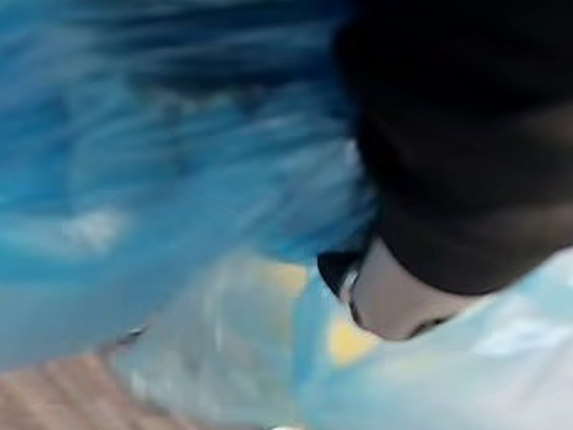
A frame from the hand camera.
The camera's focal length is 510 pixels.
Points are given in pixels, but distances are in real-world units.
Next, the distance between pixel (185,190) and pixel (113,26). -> 3.3 cm
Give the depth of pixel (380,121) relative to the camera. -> 6.9 cm
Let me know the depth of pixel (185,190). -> 10.8 cm
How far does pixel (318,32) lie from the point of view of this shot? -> 8.6 cm
